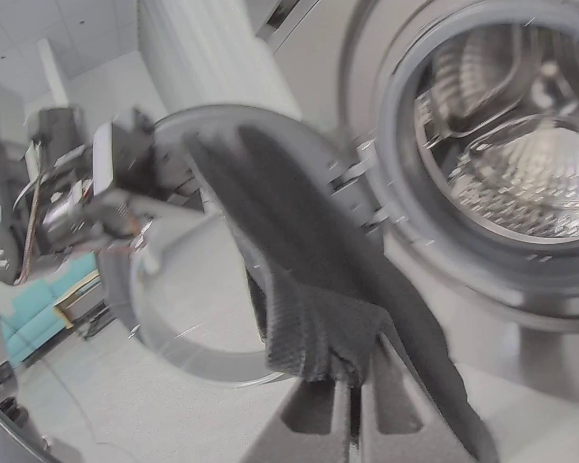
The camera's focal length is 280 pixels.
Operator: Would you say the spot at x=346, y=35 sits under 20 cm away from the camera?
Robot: Nope.
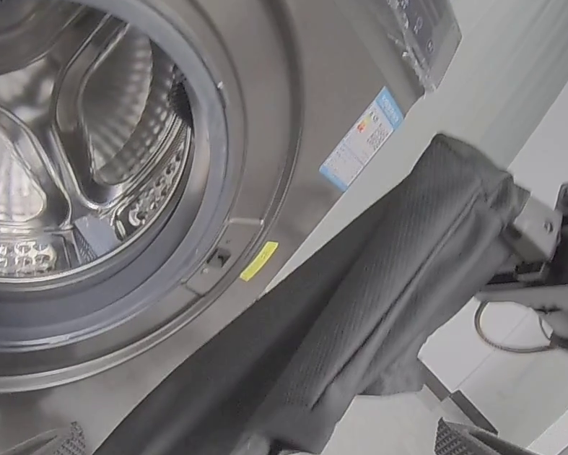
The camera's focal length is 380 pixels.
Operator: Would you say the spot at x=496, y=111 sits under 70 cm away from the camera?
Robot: Nope.
